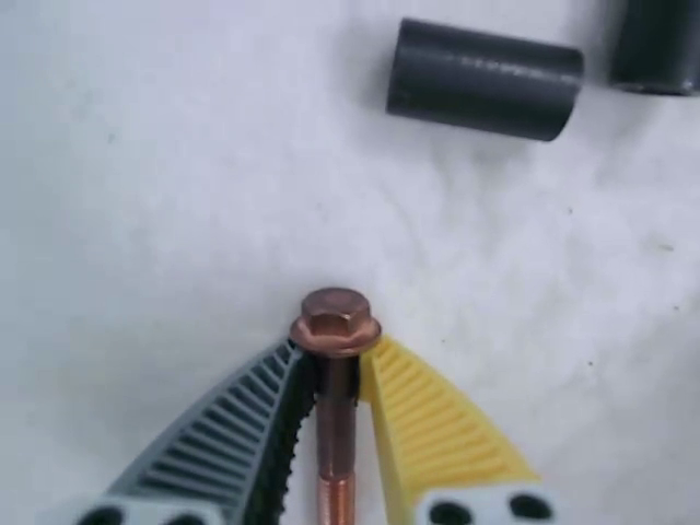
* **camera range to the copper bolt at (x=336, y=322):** 10.9 centimeters
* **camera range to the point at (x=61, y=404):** 13.1 centimeters
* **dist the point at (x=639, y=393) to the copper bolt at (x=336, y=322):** 7.9 centimeters
